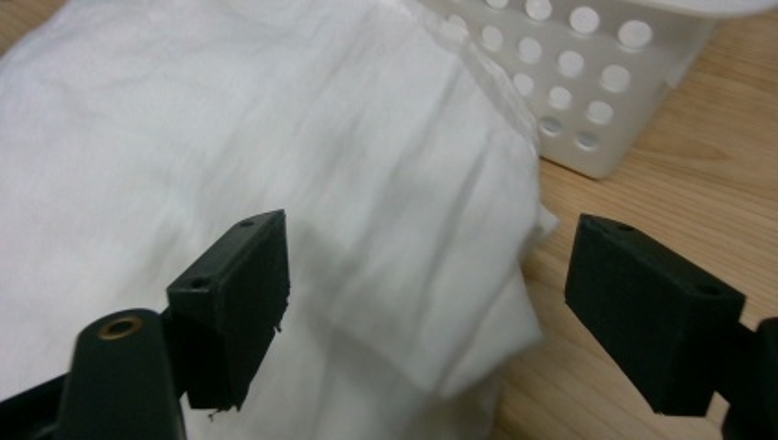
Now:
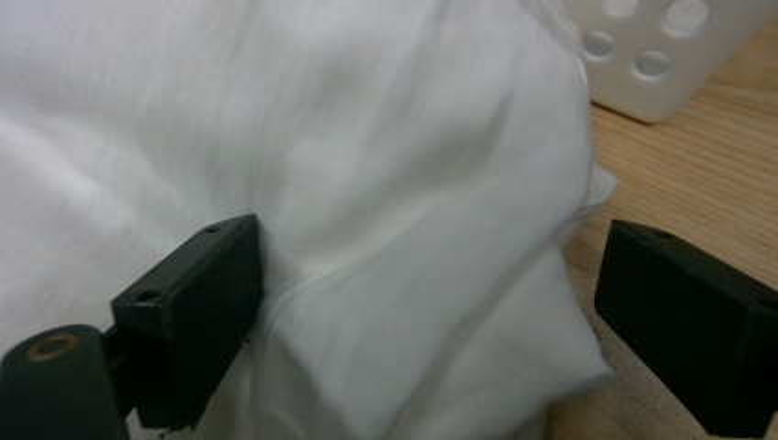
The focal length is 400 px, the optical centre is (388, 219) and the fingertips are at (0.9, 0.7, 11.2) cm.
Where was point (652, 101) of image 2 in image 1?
[595, 163]
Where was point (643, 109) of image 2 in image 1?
[589, 168]
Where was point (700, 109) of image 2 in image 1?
[635, 169]
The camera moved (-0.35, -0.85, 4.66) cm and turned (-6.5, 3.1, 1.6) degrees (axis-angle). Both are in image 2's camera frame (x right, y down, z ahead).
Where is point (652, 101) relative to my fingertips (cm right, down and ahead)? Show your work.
Same point in image 1: (595, 163)
Lens distortion: small
With the camera's turn undone = (595, 163) rotated by (6.5, -3.1, -1.6) degrees = (570, 112)
Disparity in x = 570 - 652 = -82 px
Pixels from centre = 570 - 388 = 182 px
Depth = (focal length * move right - pixels from centre * move ahead) / disparity = (400 * (-0.35) - 182 * 4.66) / (-82) = (-140 - 848.12) / (-82) = -988.12 / (-82) = 12.1 cm
Right of the camera = (x - centre x) * depth / focal length = (652 - 388) * 12.1 / 400 = 8.0 cm
Down from the camera = (y - centre y) * depth / focal length = (101 - 219) * 12.1 / 400 = -3.6 cm
Offset = (right, down, depth) - fingertips = (8.0, -3.6, 12.1) - (0.9, 0.7, 11.2) = (7.1, -4.3, 0.9) cm
Between the fingers? no
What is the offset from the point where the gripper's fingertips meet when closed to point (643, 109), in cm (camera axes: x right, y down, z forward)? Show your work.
Same point in image 1: (589, 168)
Lens distortion: small
With the camera's turn undone = (589, 168) rotated by (6.5, -3.1, -1.6) degrees = (564, 118)
Disparity in x = 564 - 643 = -79 px
Pixels from centre = 564 - 388 = 176 px
Depth = (focal length * move right - pixels from centre * move ahead) / disparity = (400 * (-0.35) - 176 * 4.66) / (-79) = (-140 - 820.16) / (-79) = -960.16 / (-79) = 12.2 cm
Right of the camera = (x - centre x) * depth / focal length = (643 - 388) * 12.2 / 400 = 7.8 cm
Down from the camera = (y - centre y) * depth / focal length = (109 - 219) * 12.2 / 400 = -3.4 cm
Offset = (right, down, depth) - fingertips = (7.8, -3.4, 12.2) - (0.9, 0.7, 11.2) = (6.9, -4.1, 1.0) cm
Between the fingers? no
